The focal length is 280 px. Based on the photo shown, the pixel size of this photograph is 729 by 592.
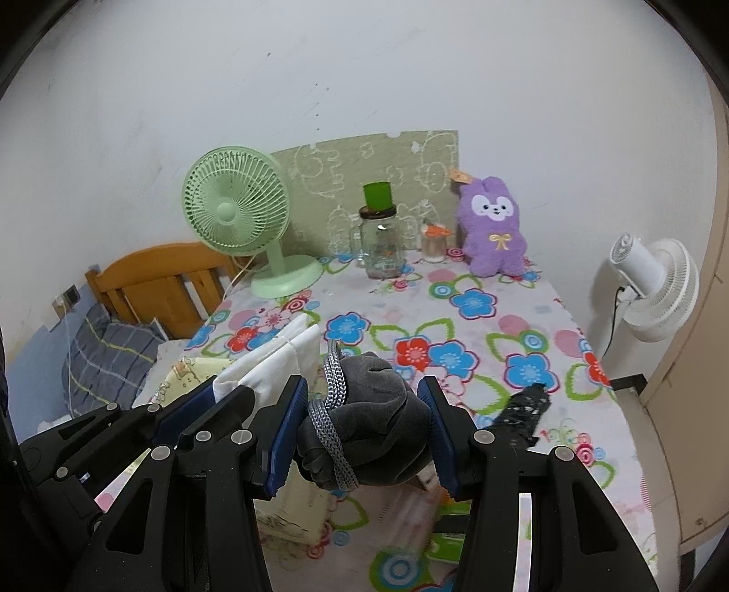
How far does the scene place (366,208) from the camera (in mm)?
513

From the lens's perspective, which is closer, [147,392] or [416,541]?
[416,541]

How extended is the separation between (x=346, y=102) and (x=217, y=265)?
548mm

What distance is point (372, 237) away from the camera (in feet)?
1.669

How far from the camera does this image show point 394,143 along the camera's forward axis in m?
0.524

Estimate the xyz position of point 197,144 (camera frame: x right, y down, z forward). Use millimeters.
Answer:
(-428, -437, 540)

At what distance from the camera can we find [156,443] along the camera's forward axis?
9.1 cm

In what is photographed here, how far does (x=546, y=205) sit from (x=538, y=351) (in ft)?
1.380

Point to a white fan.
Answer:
(651, 283)

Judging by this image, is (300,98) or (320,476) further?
(300,98)

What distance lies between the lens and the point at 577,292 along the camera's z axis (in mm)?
653

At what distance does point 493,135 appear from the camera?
47.3 centimetres

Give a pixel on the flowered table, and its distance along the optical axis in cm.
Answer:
[478,328], 40.2 cm

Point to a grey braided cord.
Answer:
(335, 401)

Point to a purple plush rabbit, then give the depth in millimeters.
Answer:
(494,232), 483 millimeters

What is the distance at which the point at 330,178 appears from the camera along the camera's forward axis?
1.929 feet

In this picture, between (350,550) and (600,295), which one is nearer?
(350,550)

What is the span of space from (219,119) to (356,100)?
1.111 ft

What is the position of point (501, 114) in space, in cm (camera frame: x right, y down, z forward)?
(30.0, -42.6, 43.8)

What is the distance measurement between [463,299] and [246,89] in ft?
2.181

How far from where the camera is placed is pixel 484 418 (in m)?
0.279
